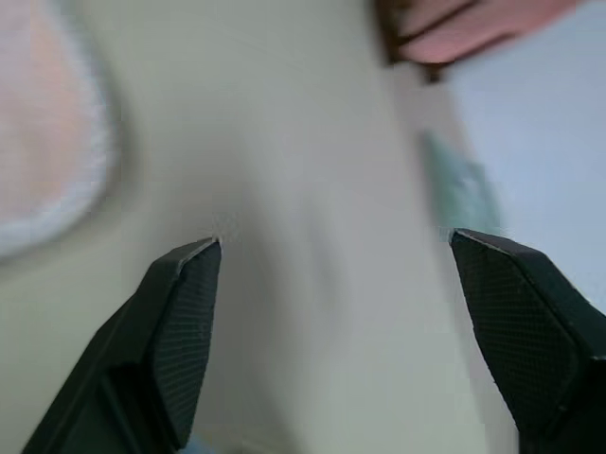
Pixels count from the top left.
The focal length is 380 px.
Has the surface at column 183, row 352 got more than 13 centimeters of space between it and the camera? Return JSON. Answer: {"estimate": false}
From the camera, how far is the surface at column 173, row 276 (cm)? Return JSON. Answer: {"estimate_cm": 7.1}
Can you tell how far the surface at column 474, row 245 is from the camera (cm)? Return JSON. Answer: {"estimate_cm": 8.9}
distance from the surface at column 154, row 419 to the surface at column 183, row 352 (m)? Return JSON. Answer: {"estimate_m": 0.012}
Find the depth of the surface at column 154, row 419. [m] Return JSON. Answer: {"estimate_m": 0.062}
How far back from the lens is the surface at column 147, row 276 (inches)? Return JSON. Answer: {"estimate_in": 2.8}
